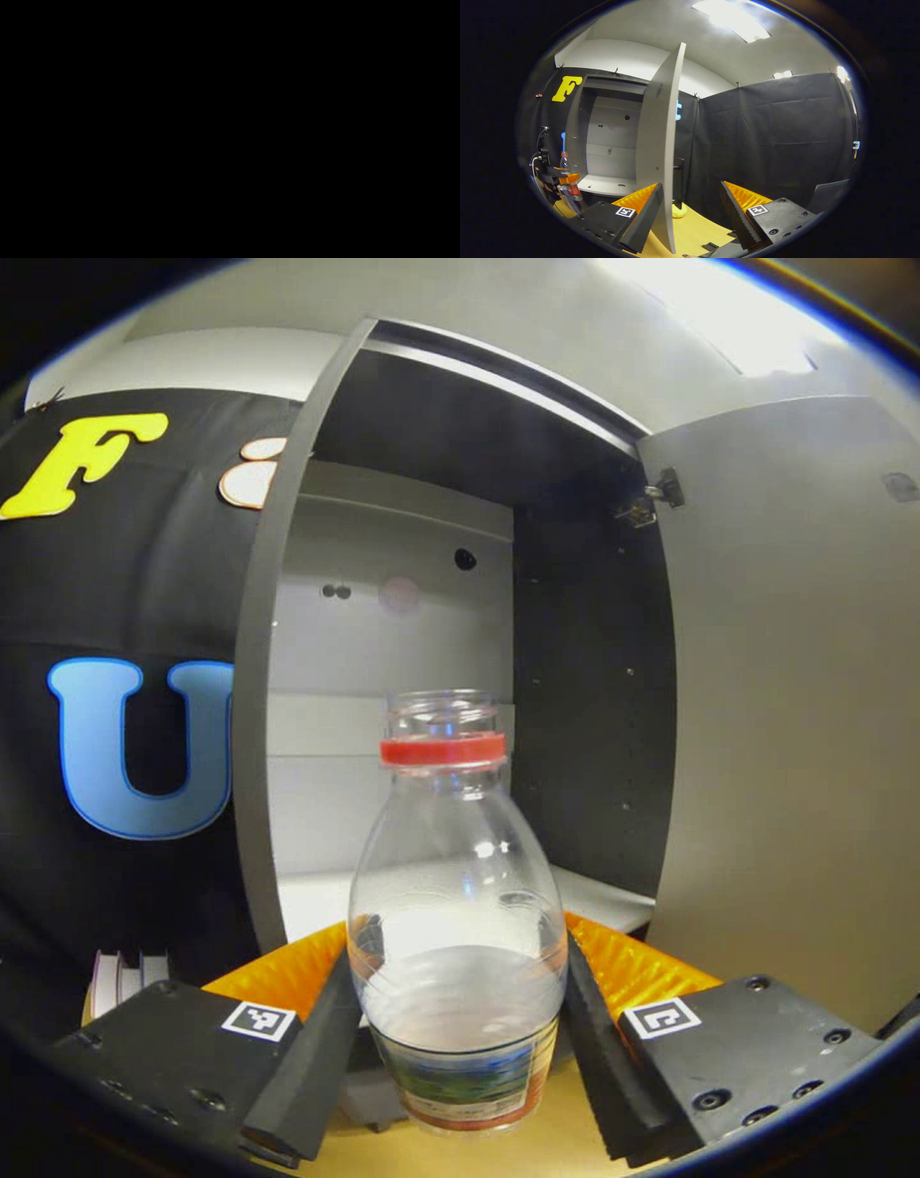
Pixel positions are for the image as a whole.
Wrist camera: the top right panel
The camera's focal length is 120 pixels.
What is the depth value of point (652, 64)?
The depth is 50.0 in.

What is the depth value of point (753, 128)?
The depth is 35.9 in.

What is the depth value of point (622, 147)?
The depth is 27.5 in.

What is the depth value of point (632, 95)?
The depth is 22.5 in.

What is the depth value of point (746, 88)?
The depth is 40.1 in.

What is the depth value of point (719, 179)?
The depth is 41.0 in.

